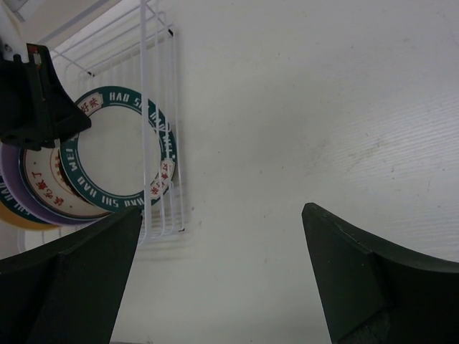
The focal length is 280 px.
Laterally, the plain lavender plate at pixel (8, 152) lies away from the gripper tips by 30 centimetres to the left.
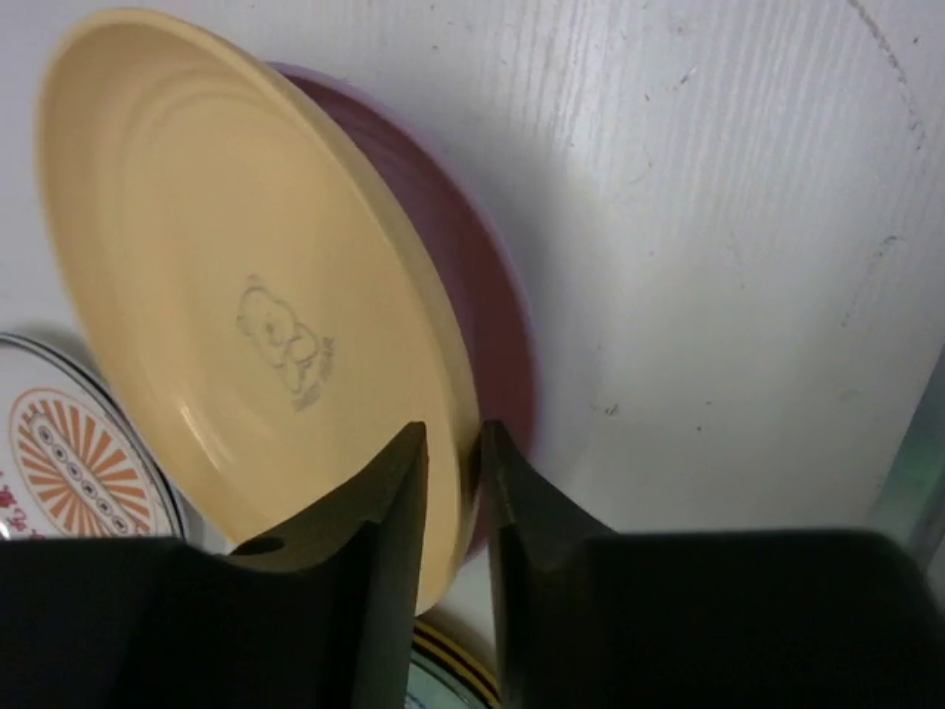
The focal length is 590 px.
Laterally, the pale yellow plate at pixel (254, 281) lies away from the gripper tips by 7 centimetres to the left.
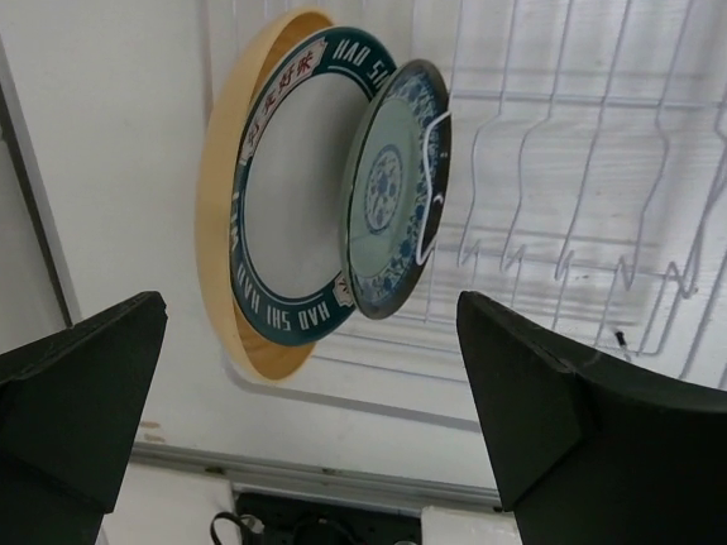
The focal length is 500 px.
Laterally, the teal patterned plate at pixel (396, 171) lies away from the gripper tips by 5 centimetres to the right.
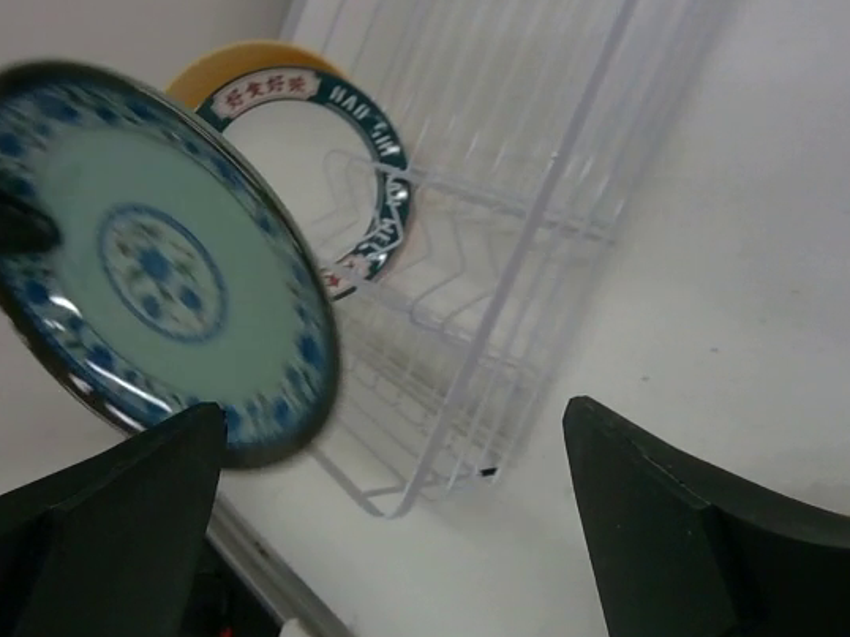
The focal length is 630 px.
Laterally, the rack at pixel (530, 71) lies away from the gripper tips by 9 centimetres to the right.
